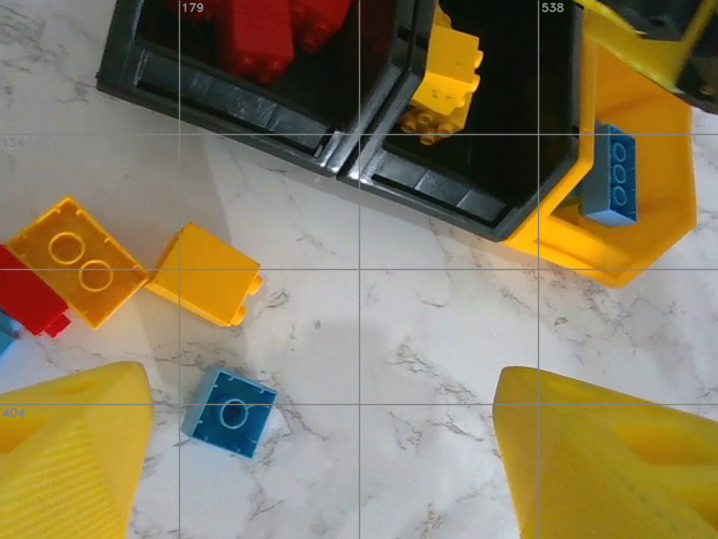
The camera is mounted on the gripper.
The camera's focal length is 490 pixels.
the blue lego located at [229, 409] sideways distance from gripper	Left 4 cm
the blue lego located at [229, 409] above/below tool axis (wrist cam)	Down 10 cm
